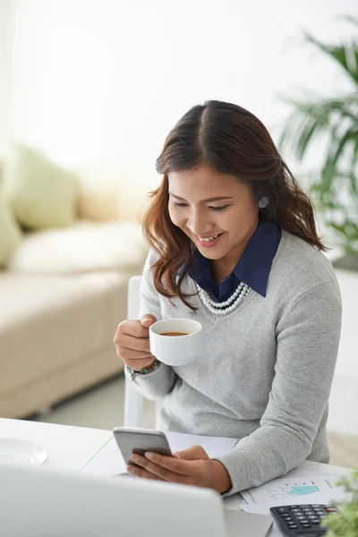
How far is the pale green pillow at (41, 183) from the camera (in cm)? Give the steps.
Edges: (33, 149), (33, 231)
True span ~ 29.1 cm
Span in the image = 231 - 149 = 82 px
Focal length ~ 1480 px
Distance from the camera = focal length * true span / span in the image = 1480 * 29.1 / 82 = 525.2 cm
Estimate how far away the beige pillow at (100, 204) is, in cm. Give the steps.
Edges: (77, 206), (117, 206)
True span ~ 15.6 cm
Span in the image = 117 - 77 = 40 px
Distance from the camera = focal length * true span / span in the image = 1480 * 15.6 / 40 = 577.2 cm
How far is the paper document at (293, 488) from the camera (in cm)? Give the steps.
Edges: (241, 494), (341, 487)
True span ~ 15.3 cm
Span in the image = sqrt((341 - 241)**2 + (494 - 487)**2) = 100 px
Distance from the camera = focal length * true span / span in the image = 1480 * 15.3 / 100 = 226.4 cm
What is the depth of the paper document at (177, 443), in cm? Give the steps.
Edges: (92, 457), (233, 448)
True span ~ 22.7 cm
Span in the image = sqrt((233 - 92)**2 + (457 - 448)**2) = 141 px
Distance from the camera = focal length * true span / span in the image = 1480 * 22.7 / 141 = 238.3 cm
